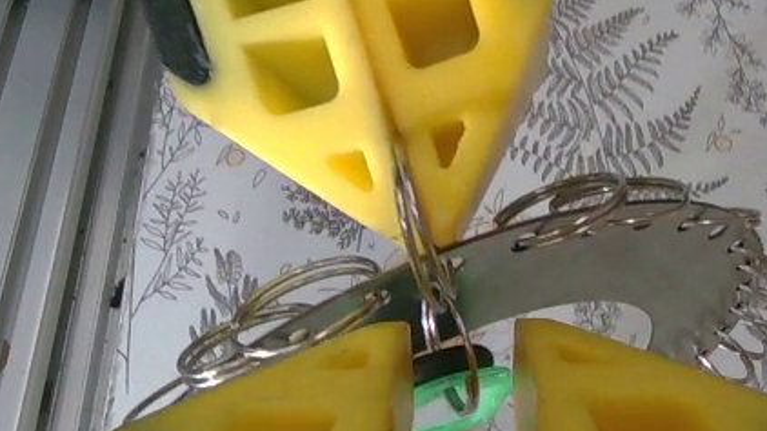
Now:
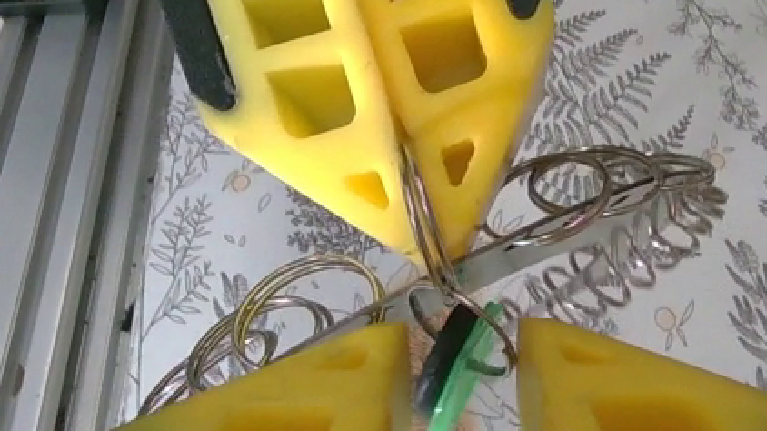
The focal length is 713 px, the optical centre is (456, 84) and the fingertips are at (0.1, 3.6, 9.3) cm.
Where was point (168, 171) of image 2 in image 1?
[160, 145]
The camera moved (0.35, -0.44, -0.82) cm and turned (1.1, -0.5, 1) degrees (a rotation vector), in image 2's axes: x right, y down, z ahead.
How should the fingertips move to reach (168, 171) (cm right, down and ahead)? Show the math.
Match in image 1: (160, 145)
Lens distortion: small
With the camera's turn undone = (160, 145) rotated by (-1.1, 0.5, -1) degrees = (168, 164)
Disparity in y = 164 − 171 = -7 px, too small to triangulate
Depth by eye ≈ 30.3 cm
Right of the camera = (x − centre x) × depth / focal length = (168 − 456) × 30.3 / 713 = -12.2 cm
Down from the camera = (y − centre y) × depth / focal length = (171 − 84) × 30.3 / 713 = 3.7 cm
Offset = (right, down, depth) − fingertips = (-12.2, 3.7, 30.3) − (0.1, 3.6, 9.3) = (-12.3, 0.1, 21.0) cm
Would the fingertips close on that exact spot? no
